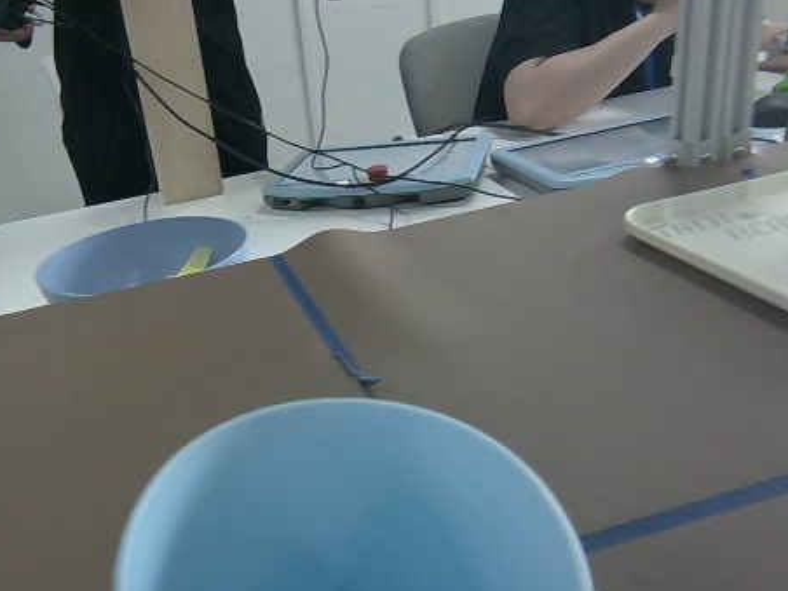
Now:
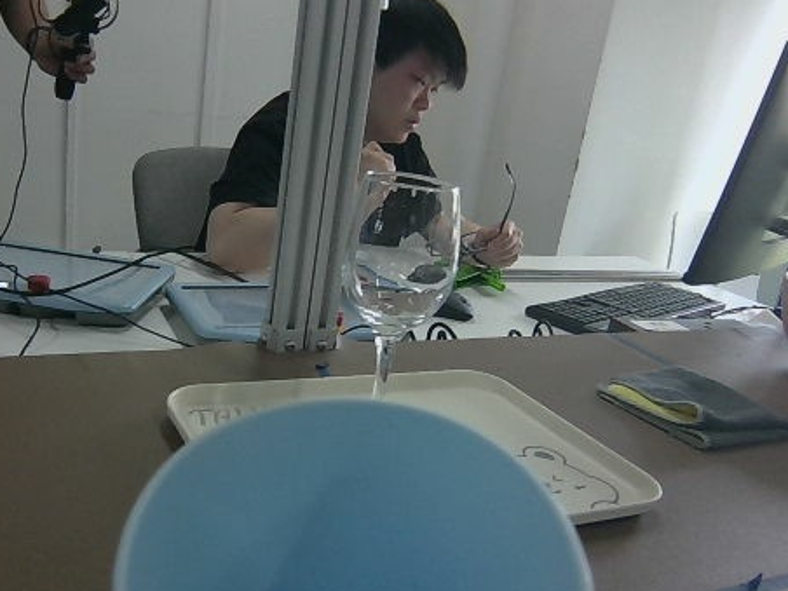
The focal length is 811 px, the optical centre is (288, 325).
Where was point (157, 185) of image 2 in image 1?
[424, 70]
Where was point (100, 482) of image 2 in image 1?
[608, 297]
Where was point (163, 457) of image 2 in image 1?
[650, 270]
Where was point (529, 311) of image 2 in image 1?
out of view
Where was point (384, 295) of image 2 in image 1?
out of view
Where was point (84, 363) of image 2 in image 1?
[506, 212]
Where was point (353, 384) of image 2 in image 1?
out of view
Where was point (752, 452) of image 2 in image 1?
out of view
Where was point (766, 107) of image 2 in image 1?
out of view
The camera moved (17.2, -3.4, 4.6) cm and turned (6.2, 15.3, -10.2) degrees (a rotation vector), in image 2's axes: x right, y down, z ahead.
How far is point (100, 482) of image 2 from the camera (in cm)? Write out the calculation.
Match in image 1: (608, 297)
Lens distortion: small
With the camera's turn undone = (608, 297) rotated by (-6.2, -15.3, 10.2) degrees = (371, 419)
Parallax in x = 371 − 100 = 271 px
Pixels from centre = 371 − 288 = 83 px
Depth = (focal length × move right − pixels from centre × move ahead) / parallax = (811 × 17.2 − 83 × 4.6) / 271 = (13949.2 − 381.8) / 271 = 13567.4 / 271 = 50.1 cm
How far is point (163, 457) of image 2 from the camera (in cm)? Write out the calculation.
Match in image 1: (650, 270)
Lens distortion: small
With the camera's turn undone = (650, 270) rotated by (-6.2, -15.3, 10.2) degrees = (410, 401)
Parallax in x = 410 − 163 = 247 px
Pixels from centre = 410 − 288 = 122 px
Depth = (focal length × move right − pixels from centre × move ahead) / parallax = (811 × 17.2 − 122 × 4.6) / 247 = (13949.2 − 561.2) / 247 = 13388 / 247 = 54.2 cm
